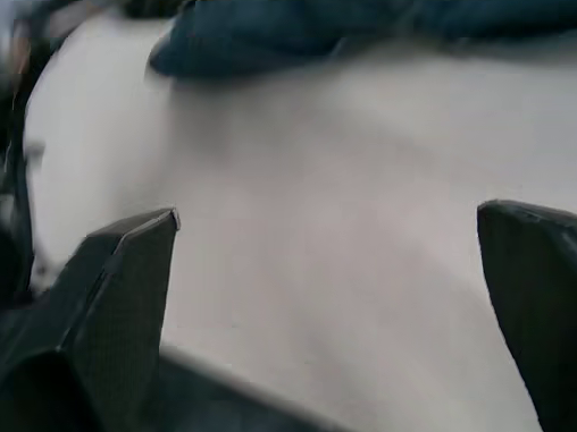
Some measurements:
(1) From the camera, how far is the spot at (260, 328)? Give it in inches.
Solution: It's 10.1 in away.
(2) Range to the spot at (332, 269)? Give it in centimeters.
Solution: The depth is 23.6 cm.
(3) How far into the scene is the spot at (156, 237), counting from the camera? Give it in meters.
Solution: About 0.087 m from the camera.
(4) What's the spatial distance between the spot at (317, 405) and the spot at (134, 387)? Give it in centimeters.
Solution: 16.7 cm
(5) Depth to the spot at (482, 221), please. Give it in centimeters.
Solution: About 9.7 cm from the camera.
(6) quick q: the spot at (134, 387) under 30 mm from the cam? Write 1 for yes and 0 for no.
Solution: 0
